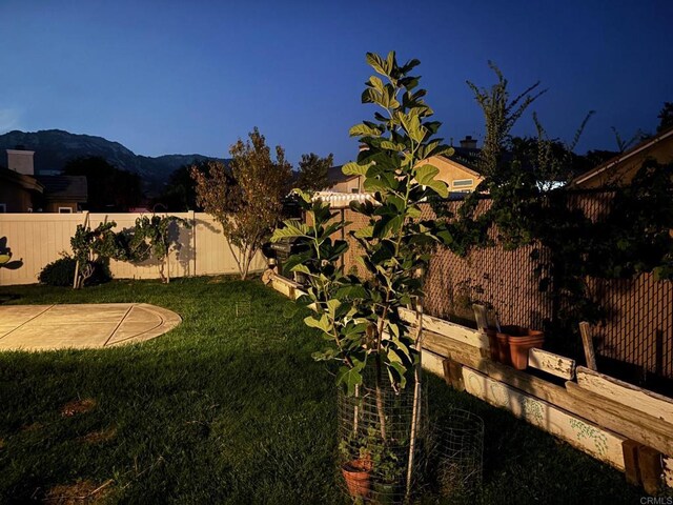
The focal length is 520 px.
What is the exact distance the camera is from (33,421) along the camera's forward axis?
4.51 m

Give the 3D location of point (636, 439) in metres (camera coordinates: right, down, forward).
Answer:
(2.08, 1.29, 3.57)

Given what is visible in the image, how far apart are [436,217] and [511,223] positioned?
1.81 metres

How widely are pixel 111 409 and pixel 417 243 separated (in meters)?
3.39

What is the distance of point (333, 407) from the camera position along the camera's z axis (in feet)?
15.4

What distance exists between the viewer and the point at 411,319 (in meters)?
6.33

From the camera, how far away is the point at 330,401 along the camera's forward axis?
486 cm

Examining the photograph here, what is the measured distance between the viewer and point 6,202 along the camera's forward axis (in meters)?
20.1

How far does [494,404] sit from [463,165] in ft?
47.1

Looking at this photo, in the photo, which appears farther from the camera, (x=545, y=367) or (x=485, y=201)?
(x=485, y=201)

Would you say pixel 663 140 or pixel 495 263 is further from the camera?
pixel 663 140

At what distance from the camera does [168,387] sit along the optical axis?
5.34 meters

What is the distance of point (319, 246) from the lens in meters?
3.15

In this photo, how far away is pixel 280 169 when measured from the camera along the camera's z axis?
43.1ft

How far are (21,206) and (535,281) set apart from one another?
2139 centimetres

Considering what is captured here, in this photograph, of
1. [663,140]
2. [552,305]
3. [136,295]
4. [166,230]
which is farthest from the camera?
[166,230]

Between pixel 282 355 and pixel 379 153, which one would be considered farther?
pixel 282 355

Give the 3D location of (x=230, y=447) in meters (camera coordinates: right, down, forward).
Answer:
(-0.82, 1.51, 4.00)

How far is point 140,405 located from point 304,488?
218cm

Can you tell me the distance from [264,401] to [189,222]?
1040 centimetres

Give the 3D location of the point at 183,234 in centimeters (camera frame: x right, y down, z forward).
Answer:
(-431, -52, 1454)

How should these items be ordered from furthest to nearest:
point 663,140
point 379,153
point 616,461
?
point 663,140 → point 616,461 → point 379,153

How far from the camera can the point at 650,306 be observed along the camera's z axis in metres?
4.68
